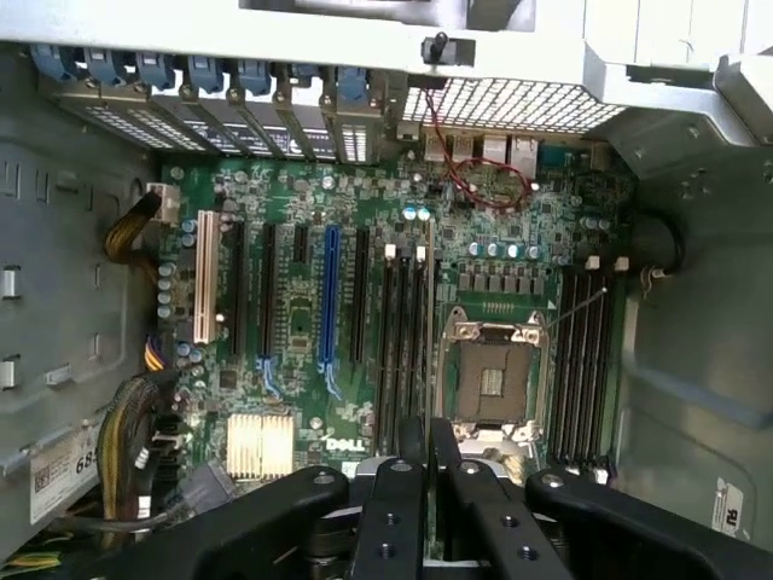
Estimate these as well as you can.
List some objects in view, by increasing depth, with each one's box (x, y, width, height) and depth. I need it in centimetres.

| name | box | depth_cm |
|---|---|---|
| black cable bundle | [52, 371, 126, 178] | 24.5 |
| black cable bundle | [104, 192, 58, 91] | 25.3 |
| black cable bundle | [637, 208, 49, 69] | 29.2 |
| red wire | [424, 91, 107, 119] | 31.0 |
| white PCI slot | [193, 210, 27, 134] | 31.2 |
| black RAM slot | [292, 225, 17, 38] | 31.7 |
| blue PCIe slot | [319, 226, 23, 174] | 31.9 |
| black RAM slot | [226, 222, 23, 138] | 32.0 |
| black RAM slot | [258, 225, 19, 133] | 32.2 |
| black RAM slot | [350, 228, 20, 136] | 32.4 |
| green computer motherboard | [159, 145, 475, 337] | 32.5 |
| beige heatsink | [226, 414, 67, 66] | 32.5 |
| black RAM slot | [402, 261, 23, 153] | 32.6 |
| black RAM slot | [373, 260, 21, 194] | 32.9 |
| black RAM slot | [384, 259, 27, 194] | 33.0 |

